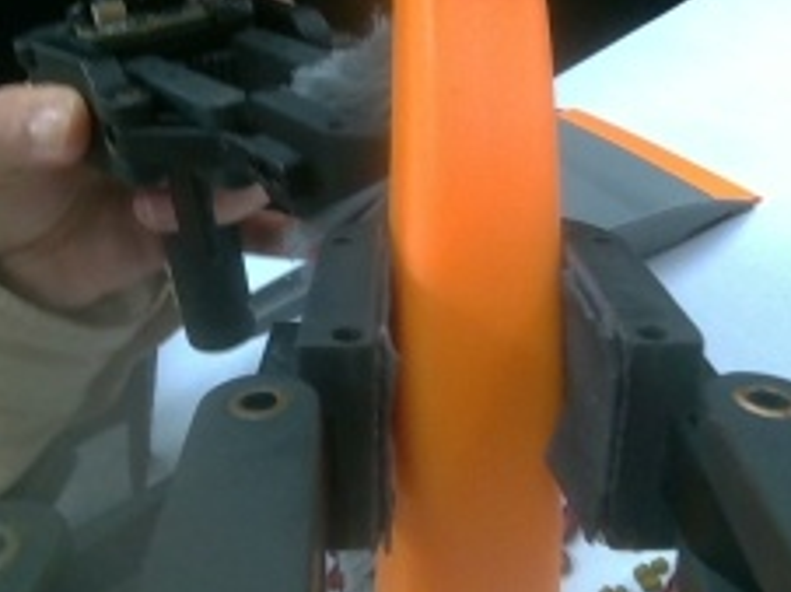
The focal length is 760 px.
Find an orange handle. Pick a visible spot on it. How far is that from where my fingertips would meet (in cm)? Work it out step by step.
Where the fingertips would meet: at (458, 281), depth ≈ 11.2 cm
Orange handle: at (467, 569), depth ≈ 8.6 cm
Forward = object depth − fingertip depth = 8.6 − 11.2 = -2.6 cm
Right of the fingertips ≈ -0.1 cm
Down from the fingertips ≈ 3.1 cm
Total distance = √(forward² + right² + down²) = √((-2.6)² + (-0.1)² + 3.1²) = 4.0 cm
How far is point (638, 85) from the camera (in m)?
0.479
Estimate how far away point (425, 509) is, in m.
0.086
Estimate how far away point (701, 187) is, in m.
0.349
